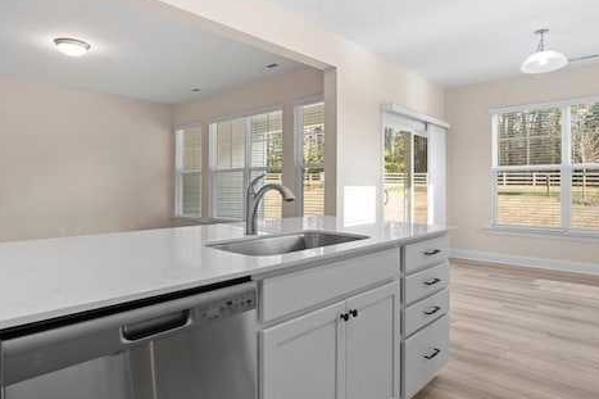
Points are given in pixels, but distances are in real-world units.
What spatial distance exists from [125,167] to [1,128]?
73.0 inches

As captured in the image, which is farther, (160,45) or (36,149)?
(36,149)

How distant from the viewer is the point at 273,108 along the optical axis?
5.44 m

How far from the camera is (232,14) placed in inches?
115

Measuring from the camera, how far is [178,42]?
13.3 ft

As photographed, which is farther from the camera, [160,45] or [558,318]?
[160,45]

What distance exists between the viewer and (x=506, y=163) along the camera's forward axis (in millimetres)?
5701

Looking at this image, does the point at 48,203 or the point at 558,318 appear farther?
the point at 48,203

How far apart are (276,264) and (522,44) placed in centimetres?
432

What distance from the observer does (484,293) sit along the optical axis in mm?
4128

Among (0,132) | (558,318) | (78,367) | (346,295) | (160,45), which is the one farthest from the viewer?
(0,132)

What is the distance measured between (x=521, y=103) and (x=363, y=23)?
122 inches

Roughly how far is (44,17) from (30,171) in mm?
3078

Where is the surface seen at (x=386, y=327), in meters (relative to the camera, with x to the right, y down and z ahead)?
(0.39, 0.57, 1.78)

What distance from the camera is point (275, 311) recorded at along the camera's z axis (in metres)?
1.27

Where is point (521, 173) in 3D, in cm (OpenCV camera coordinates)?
(310, -37, 556)

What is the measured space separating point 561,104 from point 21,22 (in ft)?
20.5

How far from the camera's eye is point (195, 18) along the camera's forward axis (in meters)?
2.73

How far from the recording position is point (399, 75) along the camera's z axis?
503 centimetres

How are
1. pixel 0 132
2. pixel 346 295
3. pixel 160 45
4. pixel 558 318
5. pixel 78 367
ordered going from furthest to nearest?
pixel 0 132 → pixel 160 45 → pixel 558 318 → pixel 346 295 → pixel 78 367

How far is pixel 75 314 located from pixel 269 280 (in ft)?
1.86

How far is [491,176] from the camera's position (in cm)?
577

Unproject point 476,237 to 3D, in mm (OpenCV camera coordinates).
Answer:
(2626, 562, 5929)
